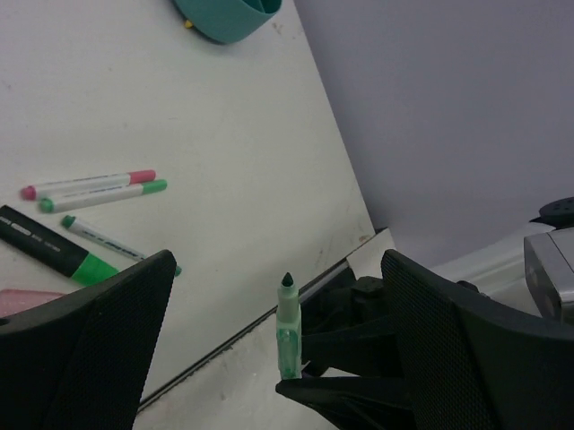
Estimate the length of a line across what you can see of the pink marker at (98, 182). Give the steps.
True size ≈ 12.1 cm
Edges: (22, 194), (155, 174)
Size in the image = √((155 - 22)² + (194 - 174)²) = 134 px
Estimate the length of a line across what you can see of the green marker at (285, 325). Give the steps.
True size ≈ 1.3 cm
Edges: (276, 326), (300, 325)
Size in the image = √((300 - 276)² + (326 - 325)²) = 24 px
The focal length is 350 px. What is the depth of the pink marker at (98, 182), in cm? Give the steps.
Depth = focal length × true size / size in the image = 350 × 12.1 / 134 = 31.6 cm
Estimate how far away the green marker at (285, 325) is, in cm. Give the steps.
Depth = focal length × true size / size in the image = 350 × 1.3 / 24 = 19.0 cm
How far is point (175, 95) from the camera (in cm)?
43.7
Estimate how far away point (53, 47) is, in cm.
34.0
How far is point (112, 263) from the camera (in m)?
0.332
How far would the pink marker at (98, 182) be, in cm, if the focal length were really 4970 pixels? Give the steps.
Depth = focal length × true size / size in the image = 4970 × 12.1 / 134 = 448.8 cm
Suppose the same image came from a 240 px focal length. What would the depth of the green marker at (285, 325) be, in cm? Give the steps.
Depth = focal length × true size / size in the image = 240 × 1.3 / 24 = 13.0 cm
